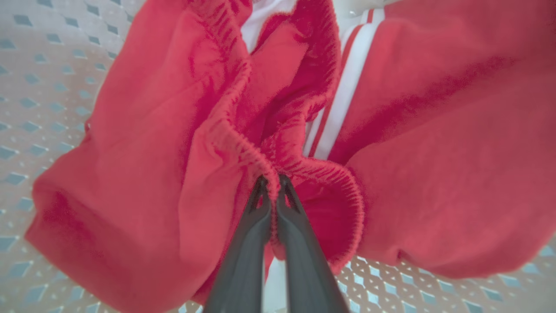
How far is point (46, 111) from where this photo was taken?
0.127 metres

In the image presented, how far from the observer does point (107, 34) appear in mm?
132

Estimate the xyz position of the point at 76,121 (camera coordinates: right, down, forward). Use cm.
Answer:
(-14.3, -3.1, 14.2)

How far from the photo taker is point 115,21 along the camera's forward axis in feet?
0.415

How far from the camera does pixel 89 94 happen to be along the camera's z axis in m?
0.148

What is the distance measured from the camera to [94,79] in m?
0.148

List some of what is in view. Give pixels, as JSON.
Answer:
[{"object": "red clothing", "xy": [143, 144]}]

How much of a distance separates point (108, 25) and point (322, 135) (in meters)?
0.152

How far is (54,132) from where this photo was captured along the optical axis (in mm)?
130

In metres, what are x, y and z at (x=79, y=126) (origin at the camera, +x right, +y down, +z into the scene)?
(-0.140, -0.027, 0.142)

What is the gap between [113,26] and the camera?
129 mm

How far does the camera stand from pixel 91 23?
0.120 meters
